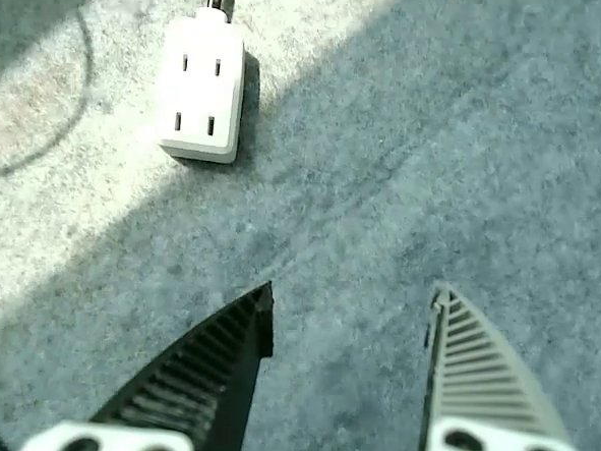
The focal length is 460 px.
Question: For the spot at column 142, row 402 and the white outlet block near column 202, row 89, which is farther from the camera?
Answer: Looks like the white outlet block near column 202, row 89.

